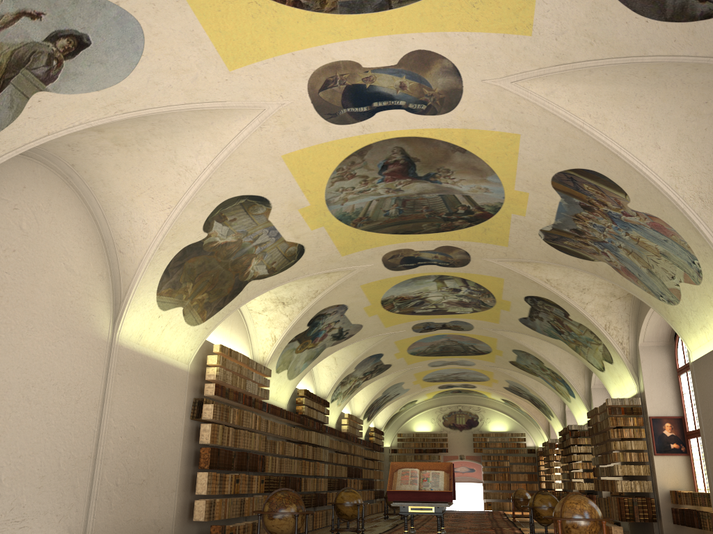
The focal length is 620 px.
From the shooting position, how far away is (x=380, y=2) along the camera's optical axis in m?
8.03

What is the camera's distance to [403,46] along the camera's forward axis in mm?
8812

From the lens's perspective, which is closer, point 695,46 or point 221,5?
point 695,46

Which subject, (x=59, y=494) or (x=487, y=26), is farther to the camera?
(x=59, y=494)

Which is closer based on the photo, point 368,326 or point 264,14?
point 264,14

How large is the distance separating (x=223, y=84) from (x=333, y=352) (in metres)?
15.2

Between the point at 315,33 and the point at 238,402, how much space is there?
1039cm

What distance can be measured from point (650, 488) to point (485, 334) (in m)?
9.75

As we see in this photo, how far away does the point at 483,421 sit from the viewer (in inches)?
1648

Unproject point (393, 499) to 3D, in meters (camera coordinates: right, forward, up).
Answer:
(0.72, 11.92, -4.26)

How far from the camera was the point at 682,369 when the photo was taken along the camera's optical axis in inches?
634

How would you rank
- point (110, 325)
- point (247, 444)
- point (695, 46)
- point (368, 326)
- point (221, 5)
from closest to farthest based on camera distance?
point (695, 46)
point (221, 5)
point (110, 325)
point (247, 444)
point (368, 326)

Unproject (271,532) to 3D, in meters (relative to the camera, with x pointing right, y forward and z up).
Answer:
(-1.72, 12.54, -5.16)

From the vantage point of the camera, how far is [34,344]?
9690 millimetres

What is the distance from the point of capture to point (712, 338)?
37.7 ft

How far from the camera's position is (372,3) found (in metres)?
8.04

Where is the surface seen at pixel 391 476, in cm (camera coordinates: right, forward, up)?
(69, 1219, -390)

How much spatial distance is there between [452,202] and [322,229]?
307 cm

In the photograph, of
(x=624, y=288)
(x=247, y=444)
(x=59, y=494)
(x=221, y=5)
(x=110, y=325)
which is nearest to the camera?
(x=221, y=5)

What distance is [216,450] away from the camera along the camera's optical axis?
1463 centimetres

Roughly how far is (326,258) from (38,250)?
7439 millimetres

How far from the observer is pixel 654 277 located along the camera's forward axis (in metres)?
12.4

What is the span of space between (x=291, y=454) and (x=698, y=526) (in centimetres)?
1184
